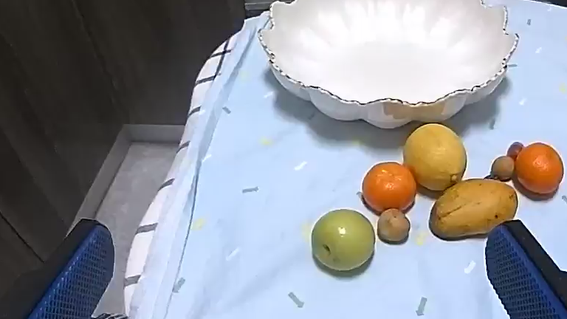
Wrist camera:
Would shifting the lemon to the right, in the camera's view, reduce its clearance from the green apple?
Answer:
no
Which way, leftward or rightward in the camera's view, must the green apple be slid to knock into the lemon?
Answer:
rightward
